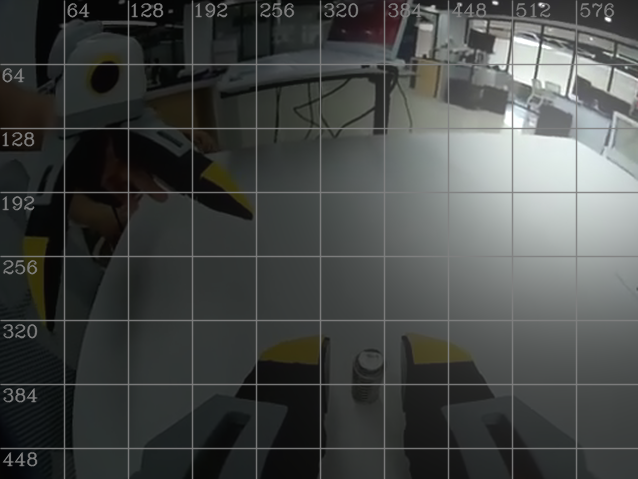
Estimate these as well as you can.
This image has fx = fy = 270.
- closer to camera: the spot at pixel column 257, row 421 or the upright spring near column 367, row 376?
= spot at pixel column 257, row 421
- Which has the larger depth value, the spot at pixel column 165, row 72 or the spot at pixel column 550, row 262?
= spot at pixel column 165, row 72
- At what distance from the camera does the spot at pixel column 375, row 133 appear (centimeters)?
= 58.8
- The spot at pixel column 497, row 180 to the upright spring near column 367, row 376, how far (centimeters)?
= 38.2
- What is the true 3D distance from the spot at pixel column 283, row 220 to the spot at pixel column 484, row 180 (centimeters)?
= 30.2
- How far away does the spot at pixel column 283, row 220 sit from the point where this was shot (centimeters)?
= 29.8
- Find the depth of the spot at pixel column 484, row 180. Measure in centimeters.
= 35.4
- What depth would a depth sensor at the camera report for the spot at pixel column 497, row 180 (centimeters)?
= 35.5
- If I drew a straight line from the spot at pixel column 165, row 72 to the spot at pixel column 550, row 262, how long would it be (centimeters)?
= 638.7
